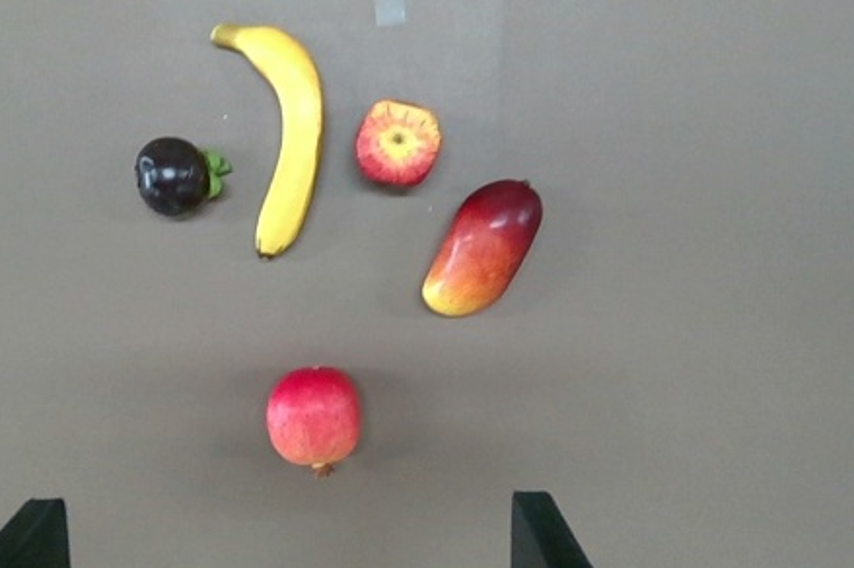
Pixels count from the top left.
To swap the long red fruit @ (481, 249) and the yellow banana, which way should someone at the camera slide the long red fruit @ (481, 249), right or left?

Left

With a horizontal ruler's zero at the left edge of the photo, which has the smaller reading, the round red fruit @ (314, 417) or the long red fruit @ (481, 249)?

The round red fruit

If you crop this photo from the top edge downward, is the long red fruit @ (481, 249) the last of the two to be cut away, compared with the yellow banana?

Yes

